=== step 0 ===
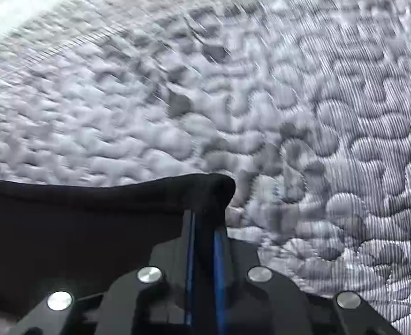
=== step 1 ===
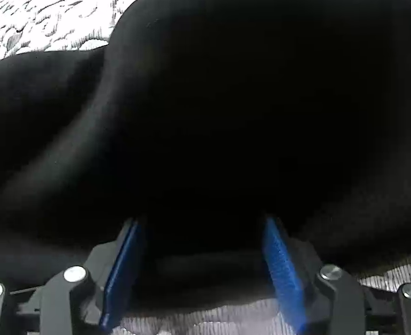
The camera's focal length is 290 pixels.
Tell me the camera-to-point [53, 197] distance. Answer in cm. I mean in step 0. That's 20.8 cm.
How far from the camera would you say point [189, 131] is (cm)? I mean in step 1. It's 10.6 cm away.
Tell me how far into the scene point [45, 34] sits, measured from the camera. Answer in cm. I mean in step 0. Maybe 38.1 cm.
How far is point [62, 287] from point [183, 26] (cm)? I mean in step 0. ~26.0 cm
